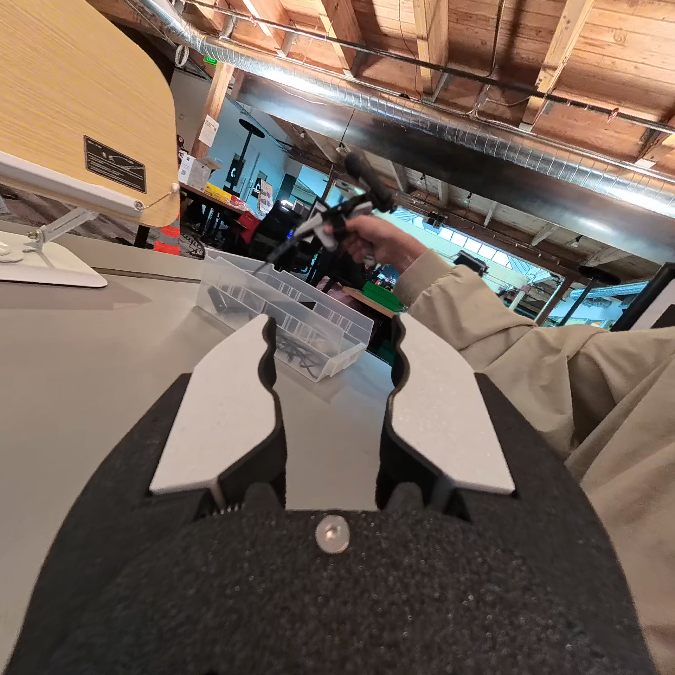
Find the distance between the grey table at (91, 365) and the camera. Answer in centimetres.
26.7
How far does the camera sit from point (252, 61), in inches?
163.3
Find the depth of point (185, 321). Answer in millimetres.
432
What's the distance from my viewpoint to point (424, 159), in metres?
3.959
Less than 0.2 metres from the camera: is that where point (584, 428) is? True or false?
False.
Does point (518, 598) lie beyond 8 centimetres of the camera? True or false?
False.
